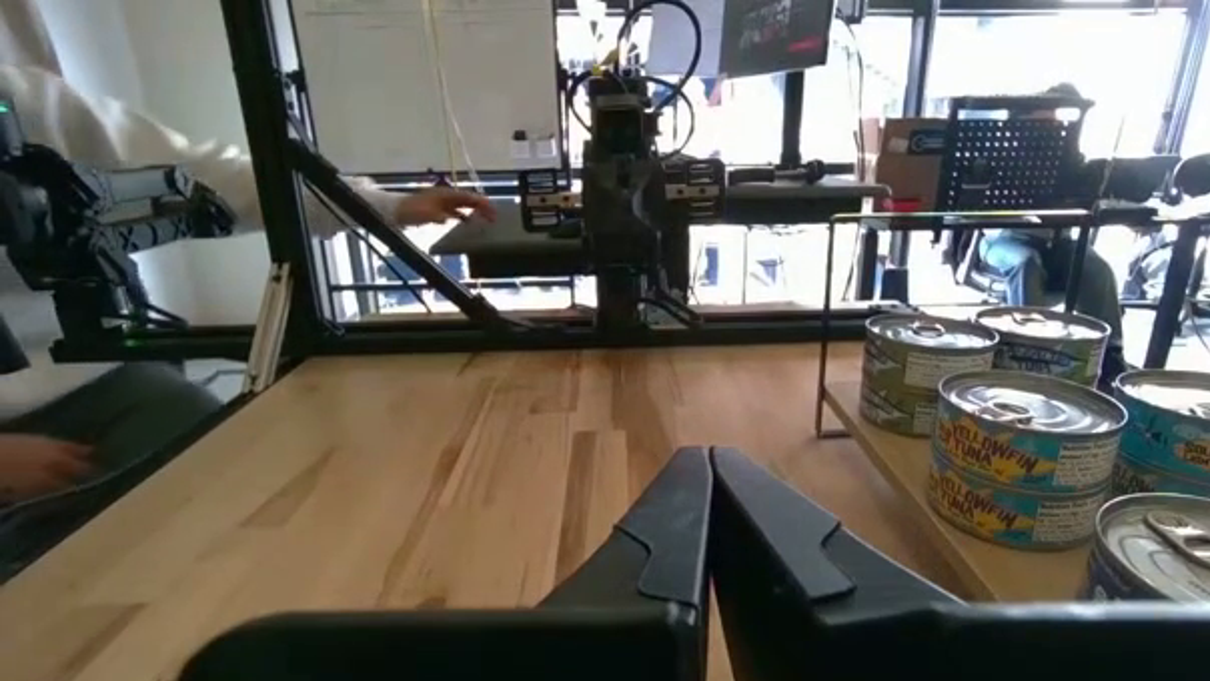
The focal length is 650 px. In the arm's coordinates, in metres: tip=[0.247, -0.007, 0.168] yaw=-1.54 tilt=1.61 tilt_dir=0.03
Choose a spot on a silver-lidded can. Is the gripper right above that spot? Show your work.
Silver-lidded can: at (924, 349)
Going straight down, the gripper lands: below the picture
Gap right in the picture ≈ 0.162 m
Gap up in the picture ≈ 0.300 m
Picture right, in the arm's axes = (cos(yaw), sin(yaw)) = (cos(-1.54), sin(-1.54)) = (0.031, -1.000)
Picture up, in the arm's axes = (-sin(yaw), cos(yaw)) = (1.000, 0.031)
Move = gap right · picture right + gap up · picture up = 0.162 · (0.031, -1.000) + 0.300 · (1.000, 0.031) = (0.305, -0.153) m
New position = tip + move = (0.247, -0.007) + (0.305, -0.153) = (0.552, -0.160) m
Length of the move = √(0.305² + (-0.153)²) = 0.341 m
Lined up (within 0.02 m)? 0.341 ≥ 0.02, so no
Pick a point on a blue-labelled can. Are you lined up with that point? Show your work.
Blue-labelled can: at (1204, 431)
Going straight down, the gripper lands: below the picture
Gap right in the picture ≈ 0.250 m
Gap up in the picture ≈ 0.181 m
Picture right, in the arm's axes = (cos(yaw), sin(yaw)) = (cos(-1.54), sin(-1.54)) = (0.031, -1.000)
Picture up, in the arm's axes = (-sin(yaw), cos(yaw)) = (1.000, 0.031)
Move = gap right · picture right + gap up · picture up = 0.250 · (0.031, -1.000) + 0.181 · (1.000, 0.031) = (0.189, -0.244) m
New position = tip + move = (0.247, -0.007) + (0.189, -0.244) = (0.436, -0.251) m
Length of the move = √(0.189² + (-0.244)²) = 0.309 m
Lined up (within 0.02 m)? 0.309 ≥ 0.02, so no
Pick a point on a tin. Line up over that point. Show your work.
Tin: at (1026, 427)
Going straight down, the gripper lands: below the picture
Gap right in the picture ≈ 0.161 m
Gap up in the picture ≈ 0.176 m
Picture right, in the arm's axes = (cos(yaw), sin(yaw)) = (cos(-1.54), sin(-1.54)) = (0.031, -1.000)
Picture up, in the arm's axes = (-sin(yaw), cos(yaw)) = (1.000, 0.031)
Move = gap right · picture right + gap up · picture up = 0.161 · (0.031, -1.000) + 0.176 · (1.000, 0.031) = (0.181, -0.156) m
New position = tip + move = (0.247, -0.007) + (0.181, -0.156) = (0.428, -0.163) m
Length of the move = √(0.181² + (-0.156)²) = 0.239 m
Already lined up (within 0.02 m)? 0.239 ≥ 0.02, so no
